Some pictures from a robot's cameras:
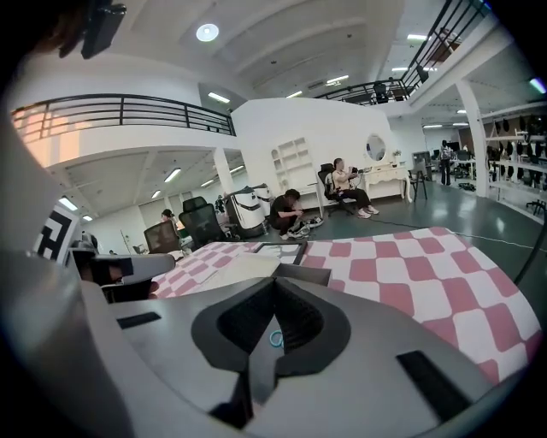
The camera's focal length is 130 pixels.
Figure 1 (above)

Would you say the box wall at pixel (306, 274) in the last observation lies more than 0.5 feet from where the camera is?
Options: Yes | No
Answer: Yes
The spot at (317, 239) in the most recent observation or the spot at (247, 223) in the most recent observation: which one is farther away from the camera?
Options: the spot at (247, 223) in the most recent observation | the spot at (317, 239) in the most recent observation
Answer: the spot at (247, 223) in the most recent observation
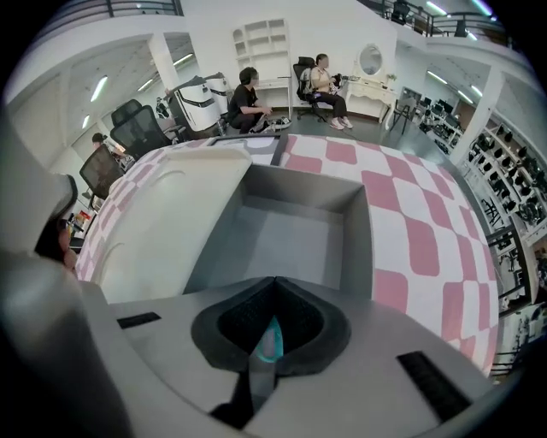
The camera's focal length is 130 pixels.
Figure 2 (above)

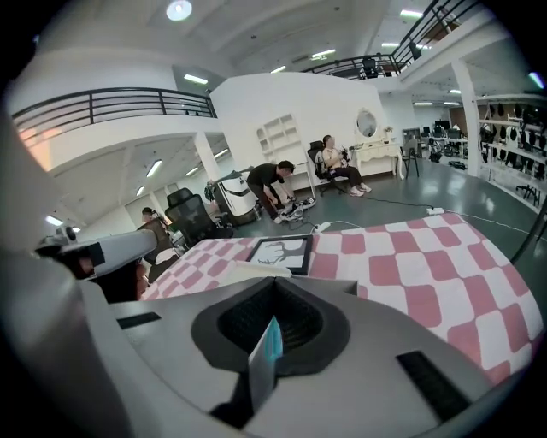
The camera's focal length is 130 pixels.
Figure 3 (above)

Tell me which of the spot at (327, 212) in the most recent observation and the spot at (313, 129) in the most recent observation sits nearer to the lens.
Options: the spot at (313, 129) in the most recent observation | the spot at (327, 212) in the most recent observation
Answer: the spot at (327, 212) in the most recent observation
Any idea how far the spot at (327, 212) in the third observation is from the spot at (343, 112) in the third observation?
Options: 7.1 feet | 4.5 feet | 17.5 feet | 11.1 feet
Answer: 7.1 feet
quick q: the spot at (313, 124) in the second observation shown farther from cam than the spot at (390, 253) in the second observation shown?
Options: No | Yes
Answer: Yes
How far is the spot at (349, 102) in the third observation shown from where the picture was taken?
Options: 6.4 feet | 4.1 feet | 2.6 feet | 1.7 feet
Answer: 6.4 feet
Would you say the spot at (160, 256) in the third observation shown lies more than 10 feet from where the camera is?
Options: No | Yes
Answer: No
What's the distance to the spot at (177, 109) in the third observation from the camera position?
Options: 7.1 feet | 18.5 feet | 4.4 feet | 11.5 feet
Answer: 7.1 feet
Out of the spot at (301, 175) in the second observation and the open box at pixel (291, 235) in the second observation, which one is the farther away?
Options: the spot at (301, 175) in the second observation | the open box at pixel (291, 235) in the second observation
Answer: the open box at pixel (291, 235) in the second observation
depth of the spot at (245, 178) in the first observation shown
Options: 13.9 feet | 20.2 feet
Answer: 20.2 feet
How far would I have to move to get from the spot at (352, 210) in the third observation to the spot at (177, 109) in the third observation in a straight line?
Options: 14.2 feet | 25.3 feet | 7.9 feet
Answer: 14.2 feet
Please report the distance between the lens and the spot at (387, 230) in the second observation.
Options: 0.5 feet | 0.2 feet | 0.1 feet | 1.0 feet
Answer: 0.5 feet
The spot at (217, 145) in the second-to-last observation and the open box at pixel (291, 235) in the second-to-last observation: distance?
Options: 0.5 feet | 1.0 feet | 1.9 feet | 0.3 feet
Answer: 1.0 feet
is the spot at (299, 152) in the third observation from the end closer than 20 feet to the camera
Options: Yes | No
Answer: Yes
